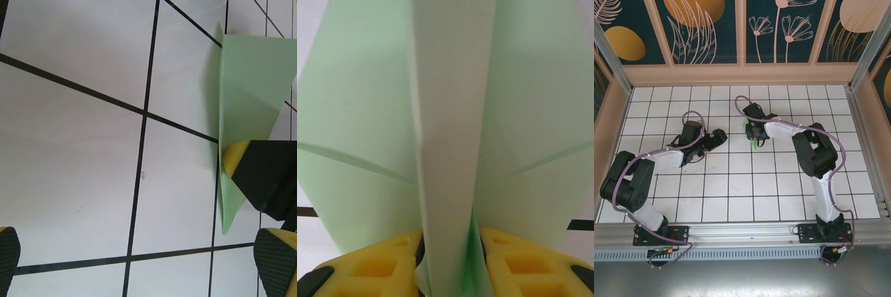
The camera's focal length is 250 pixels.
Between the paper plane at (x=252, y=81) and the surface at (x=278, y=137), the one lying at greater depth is the surface at (x=278, y=137).
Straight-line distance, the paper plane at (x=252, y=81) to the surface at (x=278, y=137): 12.5cm.
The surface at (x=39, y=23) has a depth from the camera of 12.7cm.
